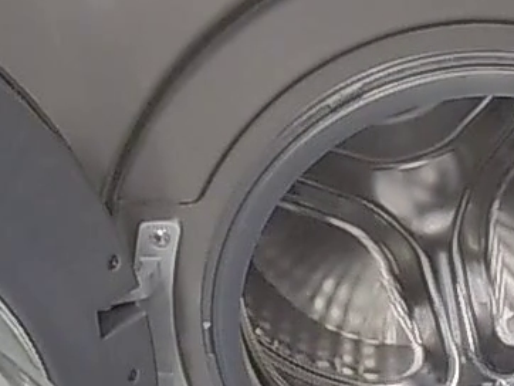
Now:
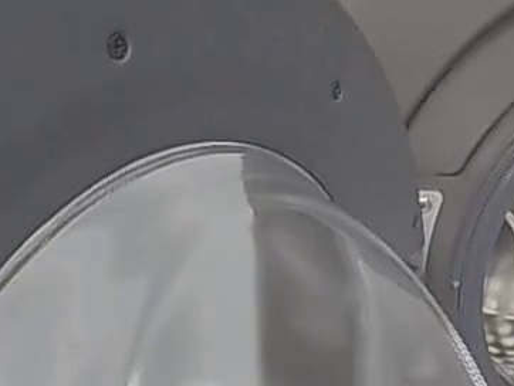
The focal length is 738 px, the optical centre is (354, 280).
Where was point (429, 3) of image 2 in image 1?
[140, 11]
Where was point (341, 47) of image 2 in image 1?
out of view
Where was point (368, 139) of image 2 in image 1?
out of view
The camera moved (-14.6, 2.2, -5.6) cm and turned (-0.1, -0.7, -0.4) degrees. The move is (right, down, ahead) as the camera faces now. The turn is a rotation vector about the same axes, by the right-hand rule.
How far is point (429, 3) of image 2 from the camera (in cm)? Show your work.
Same point in image 1: (140, 11)
Lens distortion: too large to triangulate
Depth ≈ 40.9 cm
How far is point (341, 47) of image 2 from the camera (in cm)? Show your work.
Same point in image 1: out of view, so can't triangulate
Depth ≈ 29.5 cm
